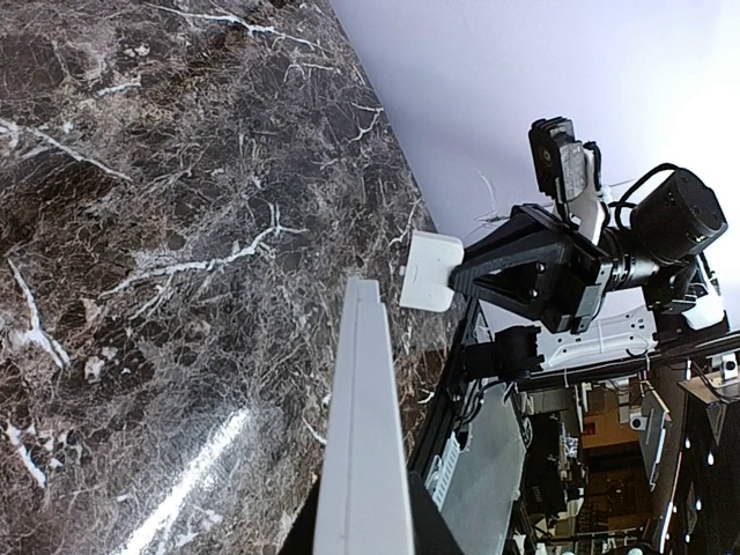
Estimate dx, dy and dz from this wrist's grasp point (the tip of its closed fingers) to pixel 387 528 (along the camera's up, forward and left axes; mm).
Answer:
(15, -39, -2)

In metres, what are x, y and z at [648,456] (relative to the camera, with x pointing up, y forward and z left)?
(-0.432, 0.727, -0.703)

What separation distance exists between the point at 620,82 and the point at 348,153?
1.631 ft

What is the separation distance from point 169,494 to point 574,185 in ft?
1.10

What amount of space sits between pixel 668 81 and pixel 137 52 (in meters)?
0.77

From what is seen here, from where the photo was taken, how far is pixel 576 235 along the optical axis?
25.8 centimetres

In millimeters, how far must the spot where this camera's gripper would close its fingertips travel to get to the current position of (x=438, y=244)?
185

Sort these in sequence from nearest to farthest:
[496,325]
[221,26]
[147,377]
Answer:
[147,377] < [221,26] < [496,325]

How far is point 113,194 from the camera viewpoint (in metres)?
0.23

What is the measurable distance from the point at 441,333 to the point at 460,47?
1.657 feet

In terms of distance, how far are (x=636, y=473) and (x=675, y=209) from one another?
5.37m

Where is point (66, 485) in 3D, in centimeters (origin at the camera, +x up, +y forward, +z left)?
(-11.8, 16.2, 16.8)

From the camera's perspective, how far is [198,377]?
0.862ft

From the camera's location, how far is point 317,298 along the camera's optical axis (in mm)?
397

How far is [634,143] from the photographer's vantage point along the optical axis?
1.851 feet

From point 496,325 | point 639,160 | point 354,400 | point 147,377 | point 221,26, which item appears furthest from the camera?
point 496,325

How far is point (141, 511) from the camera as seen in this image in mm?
196

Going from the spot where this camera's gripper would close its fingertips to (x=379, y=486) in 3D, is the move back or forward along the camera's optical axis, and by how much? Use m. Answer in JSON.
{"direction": "back", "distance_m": 0.031}

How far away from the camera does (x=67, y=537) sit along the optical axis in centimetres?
15.0

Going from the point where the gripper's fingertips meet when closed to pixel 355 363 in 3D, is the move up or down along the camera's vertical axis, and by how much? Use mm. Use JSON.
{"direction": "up", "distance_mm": 32}

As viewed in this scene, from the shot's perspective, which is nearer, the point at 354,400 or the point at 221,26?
the point at 354,400

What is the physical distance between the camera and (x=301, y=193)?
1.351ft

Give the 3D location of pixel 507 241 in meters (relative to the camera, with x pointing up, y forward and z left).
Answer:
(0.027, 0.271, -0.105)

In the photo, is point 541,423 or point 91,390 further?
point 541,423

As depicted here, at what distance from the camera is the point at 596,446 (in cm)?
408.3

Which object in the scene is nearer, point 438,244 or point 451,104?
point 438,244

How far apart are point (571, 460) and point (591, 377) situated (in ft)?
11.52
